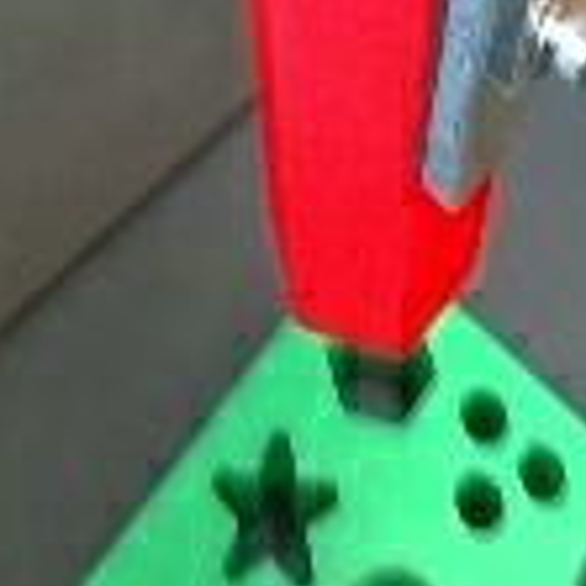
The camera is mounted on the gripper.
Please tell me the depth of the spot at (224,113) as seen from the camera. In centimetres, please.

It's about 51.5 cm away.

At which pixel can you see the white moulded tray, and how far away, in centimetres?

I can't see the white moulded tray here.

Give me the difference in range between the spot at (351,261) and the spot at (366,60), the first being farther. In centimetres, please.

Something like 3.6 cm.

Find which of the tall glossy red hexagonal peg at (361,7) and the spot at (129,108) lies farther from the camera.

The spot at (129,108), by depth.

